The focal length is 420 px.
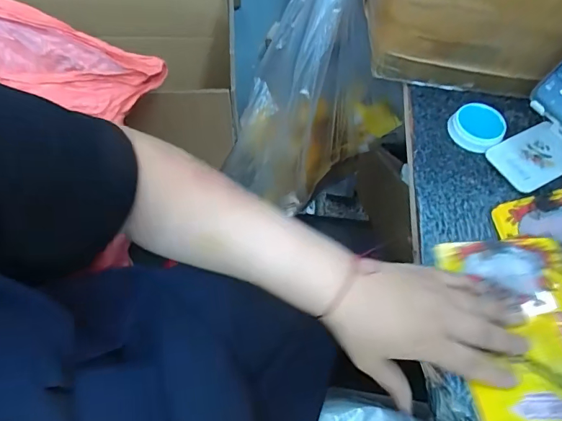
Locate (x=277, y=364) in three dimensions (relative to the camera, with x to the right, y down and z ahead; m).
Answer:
(-0.004, 0.178, 0.486)

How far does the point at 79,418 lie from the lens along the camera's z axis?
0.26m

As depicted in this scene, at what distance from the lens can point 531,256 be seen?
0.41m

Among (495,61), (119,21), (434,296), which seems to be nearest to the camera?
(434,296)

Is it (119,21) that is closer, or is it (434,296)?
(434,296)

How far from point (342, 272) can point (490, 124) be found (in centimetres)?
27.5

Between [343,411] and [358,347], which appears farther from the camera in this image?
[343,411]

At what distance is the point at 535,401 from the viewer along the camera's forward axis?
1.149ft

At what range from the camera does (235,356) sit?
1.585 ft

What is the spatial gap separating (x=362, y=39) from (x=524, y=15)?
0.964 ft

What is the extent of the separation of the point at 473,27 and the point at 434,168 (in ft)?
0.51

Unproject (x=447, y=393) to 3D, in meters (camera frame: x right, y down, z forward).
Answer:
(0.143, 0.156, 0.361)

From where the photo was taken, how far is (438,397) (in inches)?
14.43

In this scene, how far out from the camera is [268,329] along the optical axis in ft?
1.63

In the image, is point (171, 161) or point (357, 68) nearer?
point (171, 161)

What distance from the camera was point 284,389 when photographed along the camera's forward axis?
1.562 feet

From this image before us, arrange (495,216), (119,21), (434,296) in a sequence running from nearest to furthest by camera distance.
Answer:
(434,296)
(495,216)
(119,21)

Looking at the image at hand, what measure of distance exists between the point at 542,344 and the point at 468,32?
0.33 metres

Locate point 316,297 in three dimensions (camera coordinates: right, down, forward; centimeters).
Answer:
(3.0, 7.2, 34.9)

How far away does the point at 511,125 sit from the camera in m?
0.51

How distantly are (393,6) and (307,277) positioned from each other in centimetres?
33.1

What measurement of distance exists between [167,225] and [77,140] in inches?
3.75

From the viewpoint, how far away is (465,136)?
48.6cm
